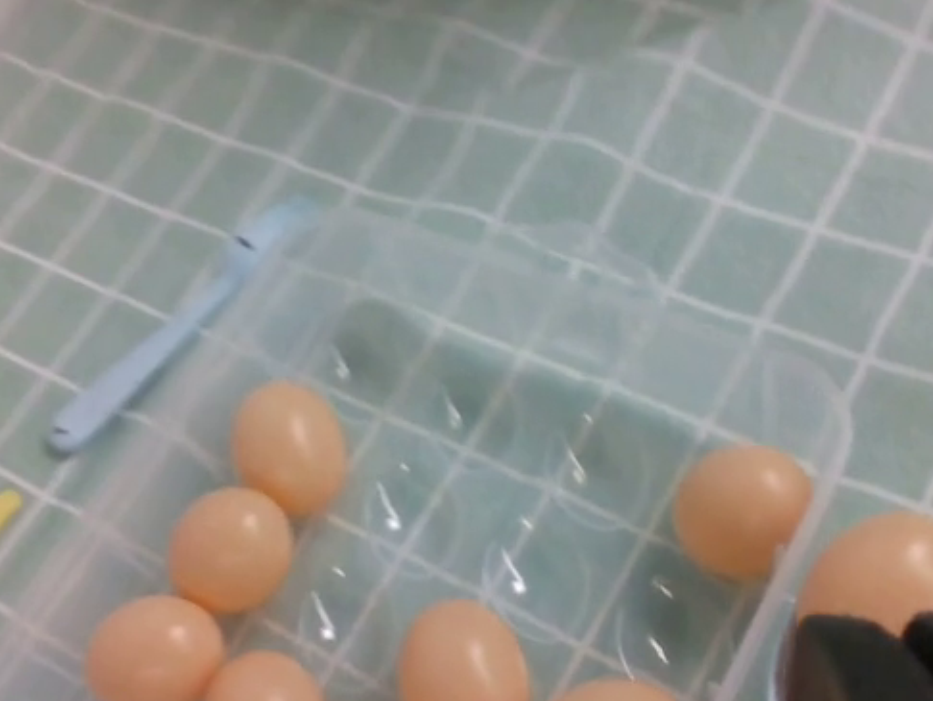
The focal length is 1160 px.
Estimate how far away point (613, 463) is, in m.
0.436
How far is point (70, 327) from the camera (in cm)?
56.0
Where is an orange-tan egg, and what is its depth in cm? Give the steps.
Position in the image: (229, 550)
Opposite edges: (202, 604), (261, 494)
Size in pixels = sqrt((261 - 202)^2 + (604 - 494)^2) = 125 px
Real size: about 4.5 cm
Distance from the camera = focal length * real size / size in pixels = 1160 * 4.5 / 125 = 41.8 cm
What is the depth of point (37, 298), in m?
0.577
